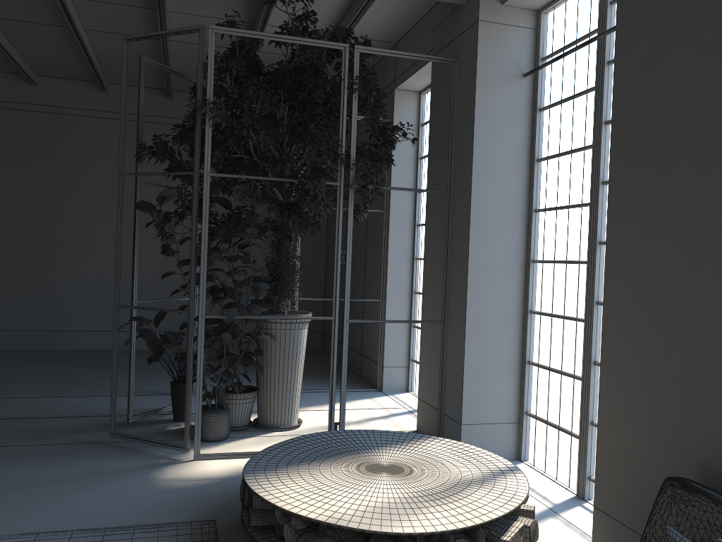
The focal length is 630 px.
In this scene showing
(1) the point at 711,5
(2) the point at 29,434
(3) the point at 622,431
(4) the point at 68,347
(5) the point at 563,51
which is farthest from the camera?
(4) the point at 68,347

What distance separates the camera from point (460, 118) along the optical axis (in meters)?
5.36

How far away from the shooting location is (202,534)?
11.9 ft

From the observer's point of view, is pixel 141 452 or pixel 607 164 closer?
pixel 607 164

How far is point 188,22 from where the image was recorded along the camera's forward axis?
7.31m

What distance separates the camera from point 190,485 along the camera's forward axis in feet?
14.4

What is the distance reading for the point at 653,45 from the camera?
3142mm

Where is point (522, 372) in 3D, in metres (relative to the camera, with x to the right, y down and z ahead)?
(1.36, 0.86, 5.26)

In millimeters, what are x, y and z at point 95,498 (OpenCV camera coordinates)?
(-1736, 1487, 4089)

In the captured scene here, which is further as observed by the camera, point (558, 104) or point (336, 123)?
point (336, 123)

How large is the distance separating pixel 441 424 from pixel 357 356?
3.57 m

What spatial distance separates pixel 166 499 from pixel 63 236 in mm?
7114

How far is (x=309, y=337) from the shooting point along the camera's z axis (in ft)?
36.5

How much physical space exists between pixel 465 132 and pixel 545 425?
2.47m

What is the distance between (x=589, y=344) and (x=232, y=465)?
2819 mm

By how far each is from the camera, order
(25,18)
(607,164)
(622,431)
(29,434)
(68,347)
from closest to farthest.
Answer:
(622,431) → (607,164) → (29,434) → (25,18) → (68,347)

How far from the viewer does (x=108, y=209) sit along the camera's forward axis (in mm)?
10161

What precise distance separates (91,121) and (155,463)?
23.2 feet

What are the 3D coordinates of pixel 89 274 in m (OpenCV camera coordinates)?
(-4.39, 0.05, 10.10)

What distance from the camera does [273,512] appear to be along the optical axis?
11.2ft

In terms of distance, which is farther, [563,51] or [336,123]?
[336,123]

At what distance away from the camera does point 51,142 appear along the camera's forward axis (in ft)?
32.5

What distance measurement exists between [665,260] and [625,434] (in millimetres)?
928
